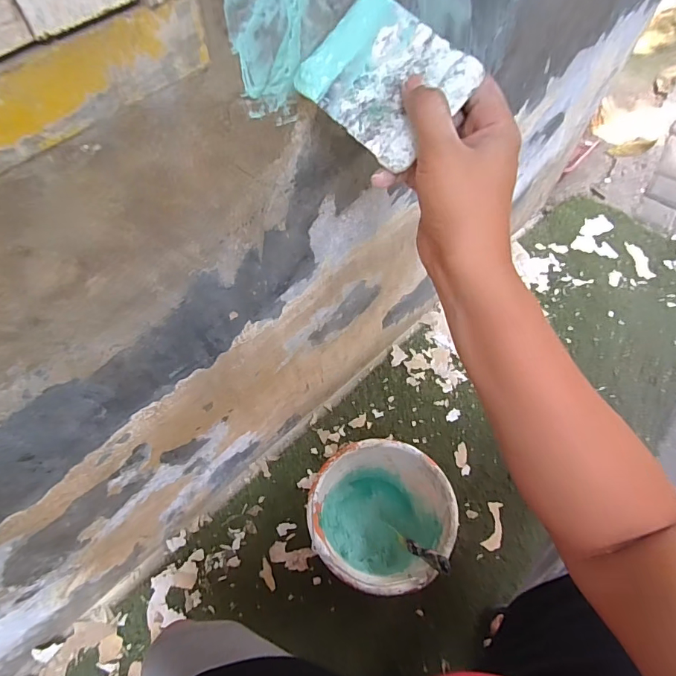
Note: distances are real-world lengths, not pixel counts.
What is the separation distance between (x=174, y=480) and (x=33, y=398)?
0.354 meters

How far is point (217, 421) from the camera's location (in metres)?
0.628

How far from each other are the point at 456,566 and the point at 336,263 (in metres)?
0.645

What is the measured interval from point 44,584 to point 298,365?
0.493 meters

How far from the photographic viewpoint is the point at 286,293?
1.771 feet

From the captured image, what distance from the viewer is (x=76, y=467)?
1.479 ft

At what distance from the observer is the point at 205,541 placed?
0.816 metres

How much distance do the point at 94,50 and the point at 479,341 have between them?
0.278 metres

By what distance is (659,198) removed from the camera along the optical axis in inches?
55.15

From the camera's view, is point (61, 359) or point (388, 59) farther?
point (61, 359)

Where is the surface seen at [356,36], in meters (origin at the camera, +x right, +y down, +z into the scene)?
(0.011, -0.202, 0.317)

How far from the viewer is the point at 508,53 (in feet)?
1.832

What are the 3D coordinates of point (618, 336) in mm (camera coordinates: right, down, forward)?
(687, 5, 1093)

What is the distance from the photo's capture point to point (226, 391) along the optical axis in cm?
59.3

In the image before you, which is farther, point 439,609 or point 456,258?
point 439,609

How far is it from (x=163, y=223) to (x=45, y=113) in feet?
0.360

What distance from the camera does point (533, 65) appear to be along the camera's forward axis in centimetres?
63.7

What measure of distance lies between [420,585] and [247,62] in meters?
0.696

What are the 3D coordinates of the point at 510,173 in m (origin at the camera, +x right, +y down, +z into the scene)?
(0.105, -0.098, 0.282)

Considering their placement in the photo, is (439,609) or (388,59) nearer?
(388,59)

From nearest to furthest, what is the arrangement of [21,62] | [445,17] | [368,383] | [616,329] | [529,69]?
1. [21,62]
2. [445,17]
3. [529,69]
4. [368,383]
5. [616,329]

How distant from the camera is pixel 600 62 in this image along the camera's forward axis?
0.832 m

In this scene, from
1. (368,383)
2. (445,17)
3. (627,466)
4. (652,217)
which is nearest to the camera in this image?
(627,466)
